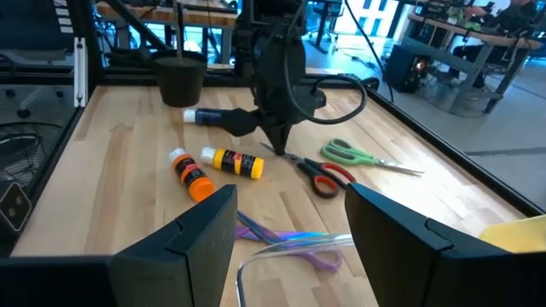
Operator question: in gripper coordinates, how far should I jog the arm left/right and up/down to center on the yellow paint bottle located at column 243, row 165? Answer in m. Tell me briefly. You'd move 0.056 m to the left and 0.115 m down.
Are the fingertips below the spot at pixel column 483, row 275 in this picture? No.
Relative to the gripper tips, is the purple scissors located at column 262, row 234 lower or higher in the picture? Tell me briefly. The purple scissors located at column 262, row 234 is lower in the picture.
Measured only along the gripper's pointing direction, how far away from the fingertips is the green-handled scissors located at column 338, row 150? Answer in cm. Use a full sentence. Depth-wise, along the approach, the green-handled scissors located at column 338, row 150 lies in front of the fingers by 40.9 cm.
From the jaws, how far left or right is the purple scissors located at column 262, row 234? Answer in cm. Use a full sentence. The left-right offset of the purple scissors located at column 262, row 234 with respect to the end effector is 2.4 cm to the left.
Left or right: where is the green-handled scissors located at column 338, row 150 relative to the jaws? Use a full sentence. With respect to the fingers, the green-handled scissors located at column 338, row 150 is located on the right.
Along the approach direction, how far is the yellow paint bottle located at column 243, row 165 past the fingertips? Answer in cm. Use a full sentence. Projected onto the approach axis, the distance from the fingertips to the yellow paint bottle located at column 243, row 165 comes to 30.2 cm.
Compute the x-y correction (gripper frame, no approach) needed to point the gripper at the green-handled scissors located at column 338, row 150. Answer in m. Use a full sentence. It's 0.114 m to the right and 0.131 m down in the gripper's frame.
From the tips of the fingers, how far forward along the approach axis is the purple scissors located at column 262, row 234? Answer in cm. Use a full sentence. The purple scissors located at column 262, row 234 lies ahead of the gripper tips, along the gripper axis, by 19.9 cm.
